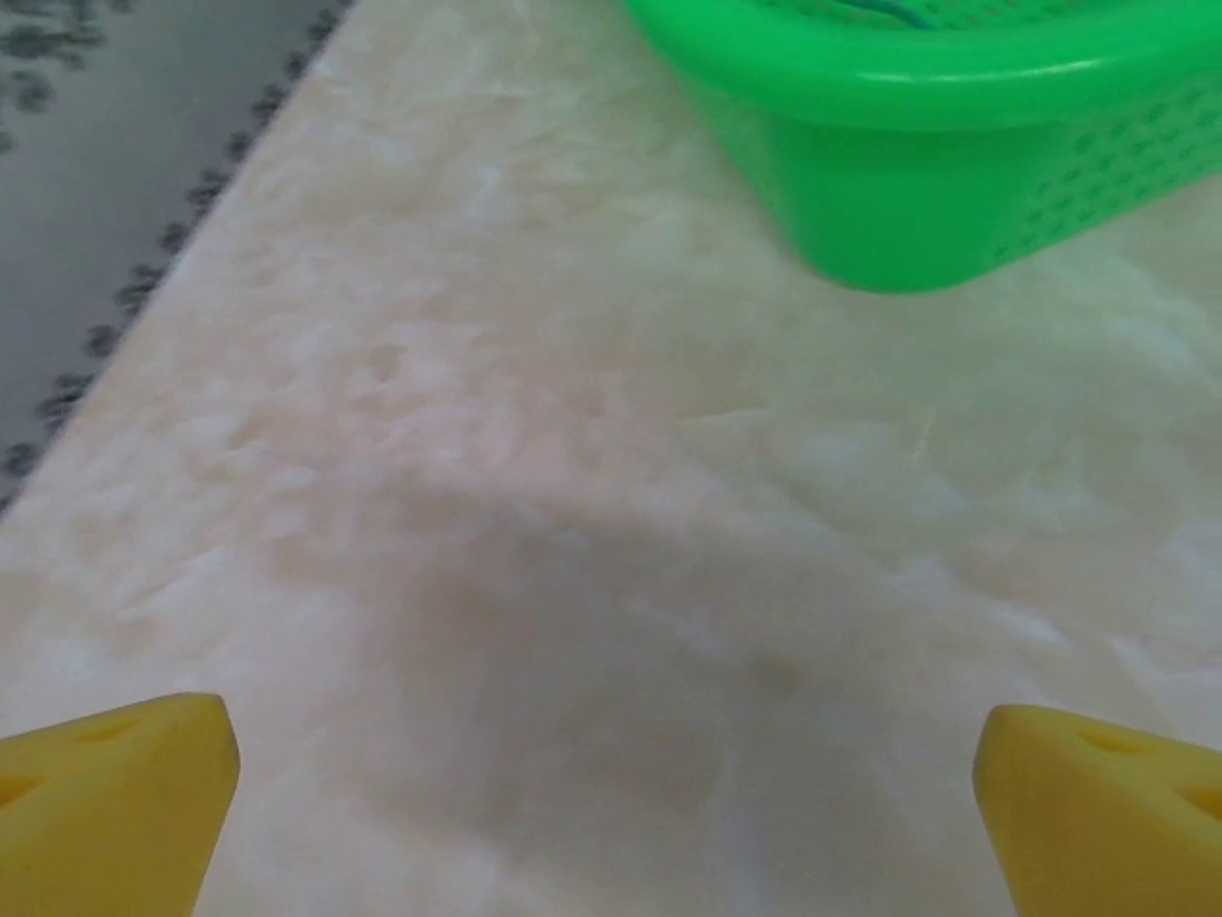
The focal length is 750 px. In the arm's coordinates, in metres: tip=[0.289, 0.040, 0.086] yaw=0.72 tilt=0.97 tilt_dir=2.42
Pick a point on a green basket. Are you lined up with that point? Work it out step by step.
Green basket: at (917, 191)
Where the gripper would land if lowered straight down: (668, 797)
Gap right in the picture ≈ 0.062 m
Gap up in the picture ≈ 0.110 m
Picture right, in the arm's axes = (cos(yaw), sin(yaw)) = (cos(0.72), sin(0.72)) = (0.752, 0.659)
Picture up, in the arm's axes = (-sin(yaw), cos(yaw)) = (-0.659, 0.752)
Move = gap right × picture right + gap up × picture up = 0.062 × (0.752, 0.659) + 0.110 × (-0.659, 0.752) = (-0.026, 0.124) m
Goal = tip + move = (0.289, 0.040) + (-0.026, 0.124) = (0.263, 0.164) m
Distance to move = √((-0.026)² + 0.124²) = 0.127 m
Lined up (within 0.02 m)? 0.127 ≥ 0.02, so no
